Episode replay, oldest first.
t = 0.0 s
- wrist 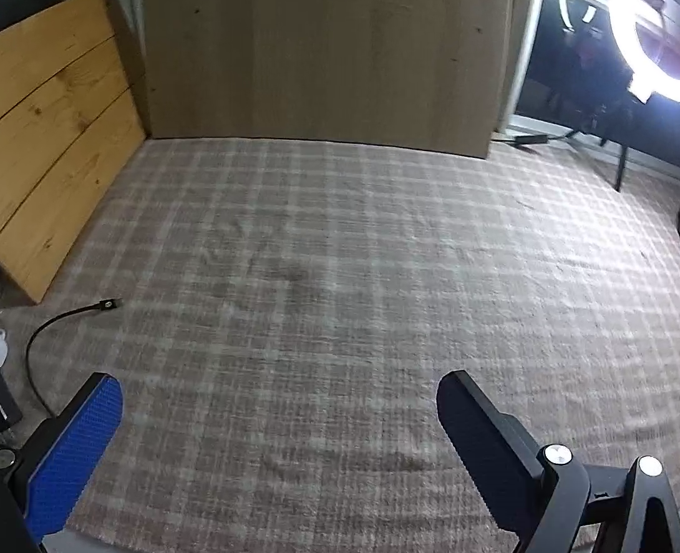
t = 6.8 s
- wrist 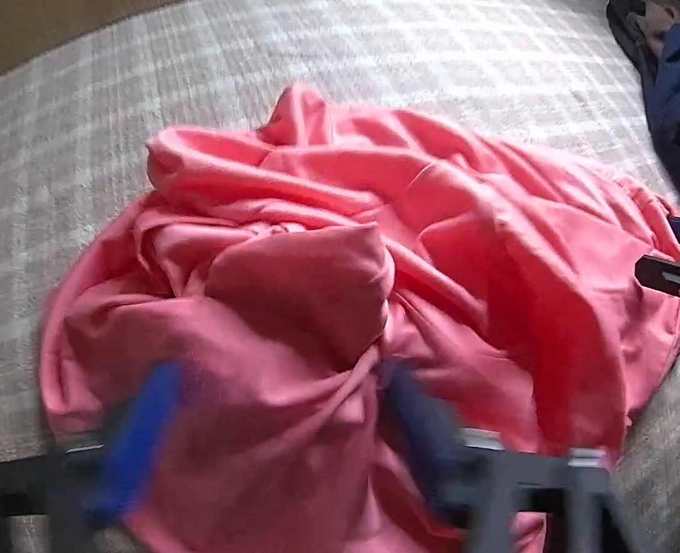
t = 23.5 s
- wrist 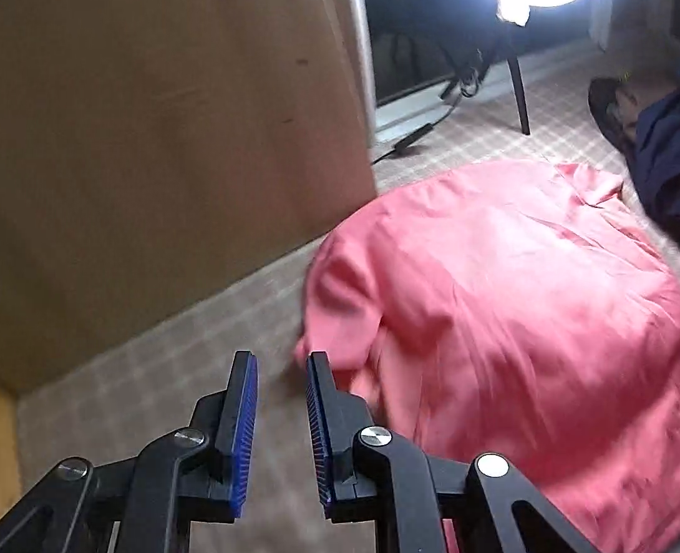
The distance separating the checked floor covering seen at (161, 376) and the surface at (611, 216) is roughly 572mm.
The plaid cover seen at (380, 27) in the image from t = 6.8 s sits 212mm from the camera.
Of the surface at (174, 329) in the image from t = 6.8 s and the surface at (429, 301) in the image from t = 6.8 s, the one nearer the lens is the surface at (174, 329) in the image from t = 6.8 s.
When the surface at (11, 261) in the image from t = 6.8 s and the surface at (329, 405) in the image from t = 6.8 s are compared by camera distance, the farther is the surface at (11, 261) in the image from t = 6.8 s.
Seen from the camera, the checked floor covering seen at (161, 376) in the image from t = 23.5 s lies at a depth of 353mm.
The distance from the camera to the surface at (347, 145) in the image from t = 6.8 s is 169mm.
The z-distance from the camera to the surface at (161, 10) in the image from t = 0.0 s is 373mm.
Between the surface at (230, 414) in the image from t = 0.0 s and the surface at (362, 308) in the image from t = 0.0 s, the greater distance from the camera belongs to the surface at (362, 308) in the image from t = 0.0 s.
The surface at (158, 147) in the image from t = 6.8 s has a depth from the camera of 129mm.
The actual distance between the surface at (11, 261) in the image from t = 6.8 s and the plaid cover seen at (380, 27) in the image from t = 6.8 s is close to 256mm.
